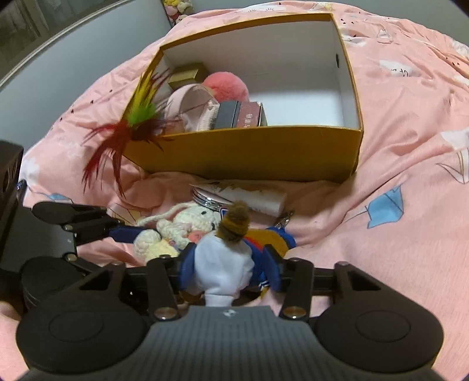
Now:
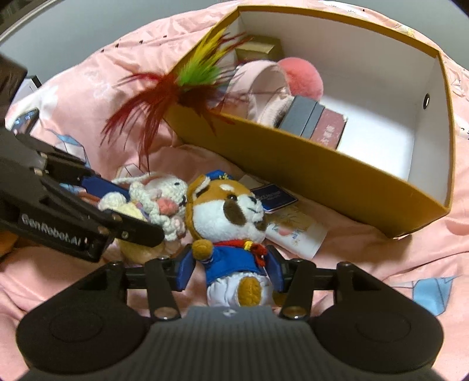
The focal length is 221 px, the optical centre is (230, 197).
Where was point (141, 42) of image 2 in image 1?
[92, 101]
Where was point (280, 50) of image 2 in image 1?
[205, 71]
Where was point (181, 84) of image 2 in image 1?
[131, 125]
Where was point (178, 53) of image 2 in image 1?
[124, 102]
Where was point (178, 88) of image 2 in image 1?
[130, 129]
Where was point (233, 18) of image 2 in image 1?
[159, 58]
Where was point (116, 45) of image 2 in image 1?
[72, 111]
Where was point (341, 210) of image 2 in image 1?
[289, 177]
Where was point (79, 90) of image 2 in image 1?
[54, 155]
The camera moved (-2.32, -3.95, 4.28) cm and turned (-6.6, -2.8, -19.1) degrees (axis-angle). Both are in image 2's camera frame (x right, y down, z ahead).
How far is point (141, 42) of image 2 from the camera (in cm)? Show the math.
Match in image 1: (92, 101)
Lens distortion: too large to triangulate
Depth ≈ 45.6 cm
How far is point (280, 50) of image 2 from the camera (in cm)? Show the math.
Match in image 1: (205, 71)
Lens distortion: too large to triangulate
Depth ≈ 28.4 cm
